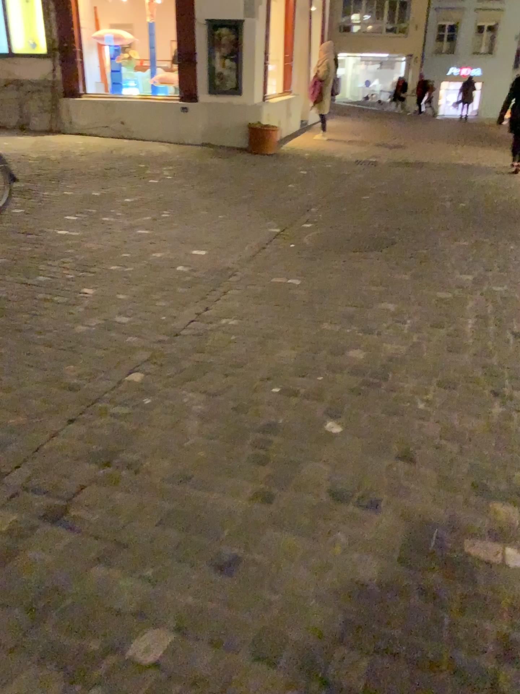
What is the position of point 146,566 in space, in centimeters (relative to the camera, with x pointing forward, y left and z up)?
(158, 31, -62)

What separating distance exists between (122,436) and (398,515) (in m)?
1.03

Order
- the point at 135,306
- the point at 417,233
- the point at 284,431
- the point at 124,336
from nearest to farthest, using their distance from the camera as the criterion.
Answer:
the point at 284,431, the point at 124,336, the point at 135,306, the point at 417,233

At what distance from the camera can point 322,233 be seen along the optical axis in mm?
4941

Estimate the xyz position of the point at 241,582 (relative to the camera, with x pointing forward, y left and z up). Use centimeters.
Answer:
(153, 5, -65)

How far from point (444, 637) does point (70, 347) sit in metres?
2.07

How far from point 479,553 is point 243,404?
1.08 metres

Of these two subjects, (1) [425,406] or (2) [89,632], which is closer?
(2) [89,632]

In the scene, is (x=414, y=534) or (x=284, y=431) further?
(x=284, y=431)

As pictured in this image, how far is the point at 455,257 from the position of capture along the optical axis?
432 cm

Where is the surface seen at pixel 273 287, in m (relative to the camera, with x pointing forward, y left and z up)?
(3.68, -0.09, 0.33)

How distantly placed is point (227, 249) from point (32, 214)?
5.90 feet

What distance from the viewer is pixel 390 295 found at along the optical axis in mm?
3578

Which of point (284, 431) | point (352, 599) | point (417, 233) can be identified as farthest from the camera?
point (417, 233)

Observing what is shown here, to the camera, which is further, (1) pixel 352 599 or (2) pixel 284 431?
(2) pixel 284 431

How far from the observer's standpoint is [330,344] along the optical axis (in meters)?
2.92

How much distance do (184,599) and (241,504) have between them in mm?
388

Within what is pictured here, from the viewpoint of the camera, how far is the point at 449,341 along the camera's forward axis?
295cm

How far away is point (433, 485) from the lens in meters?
1.91

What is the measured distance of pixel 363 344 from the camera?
2918 millimetres

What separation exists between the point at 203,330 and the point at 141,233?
74.9 inches

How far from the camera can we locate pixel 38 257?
3.95 meters

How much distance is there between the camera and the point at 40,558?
1.61 metres
